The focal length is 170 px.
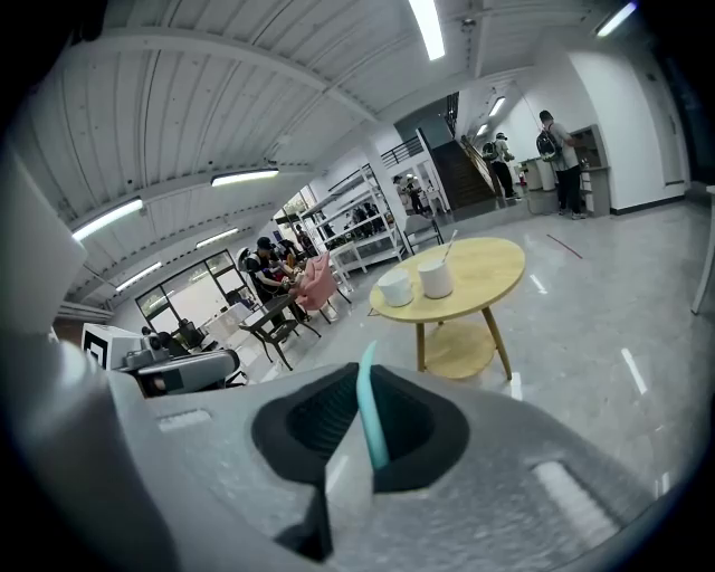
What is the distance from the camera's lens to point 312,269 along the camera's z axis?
9.275 ft

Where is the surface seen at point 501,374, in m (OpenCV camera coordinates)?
(0.802, 0.531, 0.736)

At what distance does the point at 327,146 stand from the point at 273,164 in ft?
5.431

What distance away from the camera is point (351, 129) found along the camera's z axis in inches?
111.76

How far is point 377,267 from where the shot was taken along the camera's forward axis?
368.9 centimetres

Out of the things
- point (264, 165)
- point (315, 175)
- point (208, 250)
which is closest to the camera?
point (264, 165)

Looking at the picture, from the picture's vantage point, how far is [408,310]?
482 millimetres

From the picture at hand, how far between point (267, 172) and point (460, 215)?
4.415m

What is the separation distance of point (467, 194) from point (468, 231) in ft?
8.096

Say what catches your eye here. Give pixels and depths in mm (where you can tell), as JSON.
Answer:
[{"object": "straw", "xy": [370, 411]}, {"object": "cups", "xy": [394, 287], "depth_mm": 484}]

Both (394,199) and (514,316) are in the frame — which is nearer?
(514,316)

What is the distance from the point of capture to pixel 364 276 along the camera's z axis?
11.630ft

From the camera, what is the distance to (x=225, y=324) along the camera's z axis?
2826 mm

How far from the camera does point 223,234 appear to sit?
387.0 cm

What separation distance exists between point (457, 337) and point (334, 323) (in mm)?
1738

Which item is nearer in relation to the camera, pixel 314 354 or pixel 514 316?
pixel 514 316

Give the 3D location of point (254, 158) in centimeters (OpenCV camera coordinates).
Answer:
(-188.5, -218.9, 228.1)

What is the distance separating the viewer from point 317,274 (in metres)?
2.674
